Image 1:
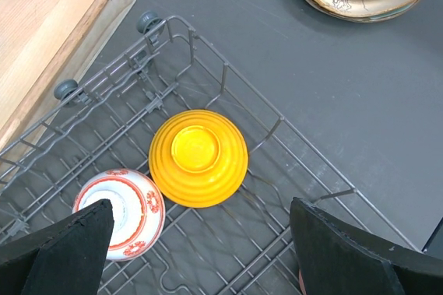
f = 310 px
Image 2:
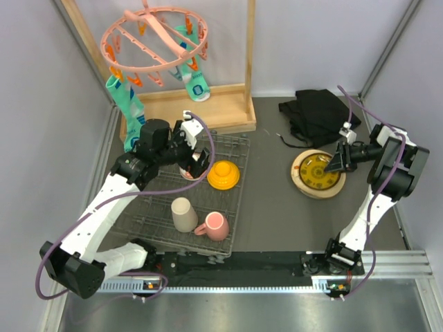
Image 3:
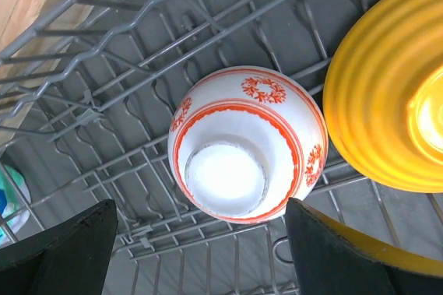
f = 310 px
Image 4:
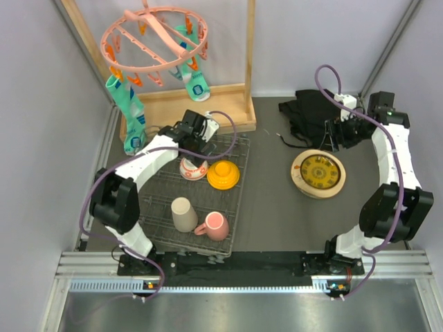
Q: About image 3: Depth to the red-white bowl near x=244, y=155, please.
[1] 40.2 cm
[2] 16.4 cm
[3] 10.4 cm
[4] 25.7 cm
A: [2] 16.4 cm
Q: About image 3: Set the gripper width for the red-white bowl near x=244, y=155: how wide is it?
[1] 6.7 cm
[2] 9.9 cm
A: [2] 9.9 cm
